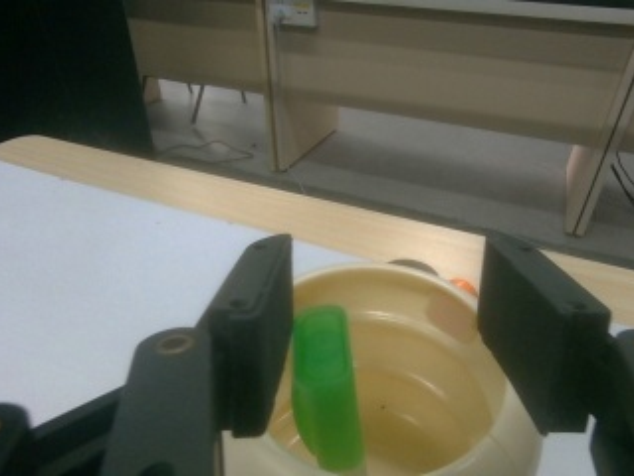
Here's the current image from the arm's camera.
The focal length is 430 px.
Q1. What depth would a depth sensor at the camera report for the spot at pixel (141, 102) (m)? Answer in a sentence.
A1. I'd say 1.33 m.

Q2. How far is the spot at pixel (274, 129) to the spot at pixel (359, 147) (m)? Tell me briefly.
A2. Roughly 0.51 m.

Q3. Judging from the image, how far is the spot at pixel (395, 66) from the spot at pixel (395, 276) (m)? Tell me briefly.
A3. Around 1.41 m.

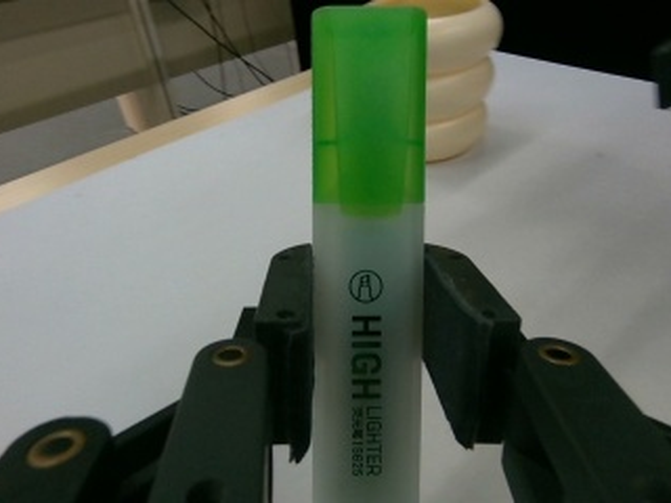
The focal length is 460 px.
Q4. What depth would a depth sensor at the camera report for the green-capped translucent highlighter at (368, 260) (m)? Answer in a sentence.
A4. I'd say 0.08 m.

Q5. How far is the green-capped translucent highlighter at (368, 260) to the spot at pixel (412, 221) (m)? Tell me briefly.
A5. Roughly 0.01 m.

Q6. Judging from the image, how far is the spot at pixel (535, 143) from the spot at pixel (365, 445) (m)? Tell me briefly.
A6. Around 0.33 m.

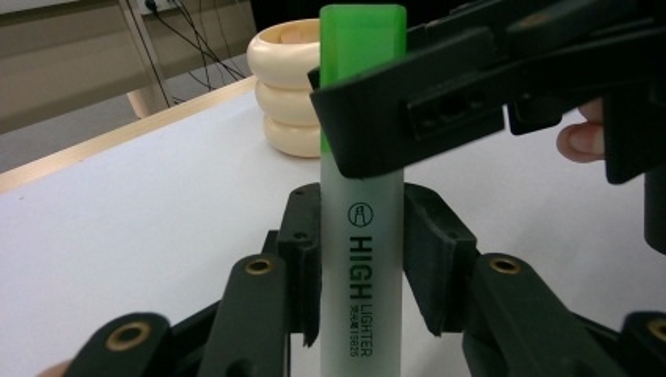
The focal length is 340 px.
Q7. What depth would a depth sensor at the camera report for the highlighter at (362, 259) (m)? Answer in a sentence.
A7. I'd say 0.08 m.

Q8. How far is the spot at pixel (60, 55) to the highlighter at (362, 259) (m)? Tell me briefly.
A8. Roughly 1.61 m.

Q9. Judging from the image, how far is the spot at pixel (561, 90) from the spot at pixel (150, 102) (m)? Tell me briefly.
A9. Around 1.93 m.

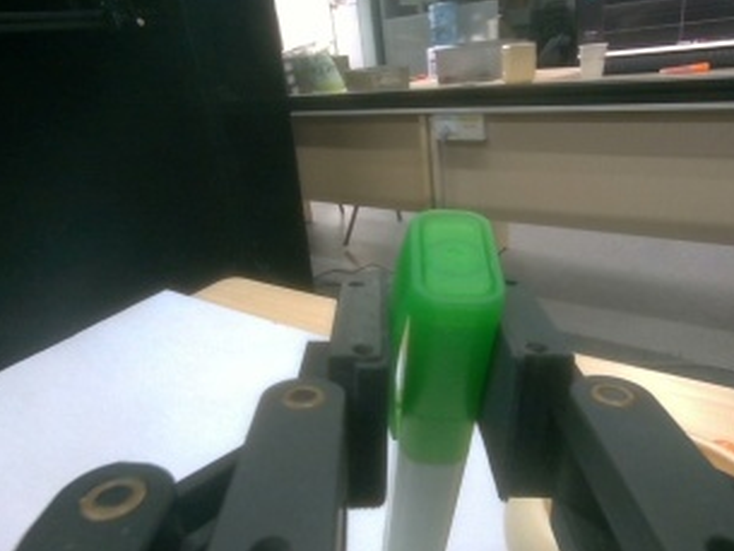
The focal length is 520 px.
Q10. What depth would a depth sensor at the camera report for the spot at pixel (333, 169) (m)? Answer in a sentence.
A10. I'd say 2.01 m.

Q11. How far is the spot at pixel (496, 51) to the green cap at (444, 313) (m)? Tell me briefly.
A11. Roughly 1.81 m.

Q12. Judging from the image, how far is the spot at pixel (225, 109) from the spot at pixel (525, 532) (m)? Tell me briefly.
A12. Around 1.36 m.

